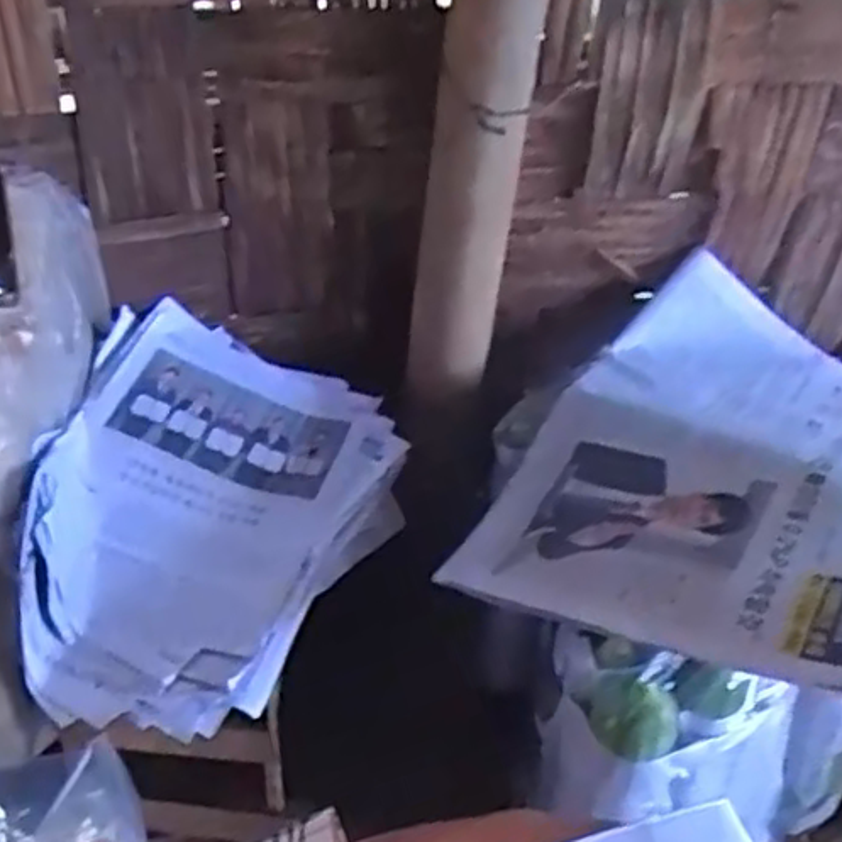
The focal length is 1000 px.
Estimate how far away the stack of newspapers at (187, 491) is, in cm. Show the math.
Opposite edges: (277, 365), (67, 726)
Real size ≈ 29.8 cm
Apparent size = √((277 − 67)² + (726 − 365)²) = 418 px
Depth = focal length × real size / apparent size = 1000 × 29.8 / 418 = 71.3 cm
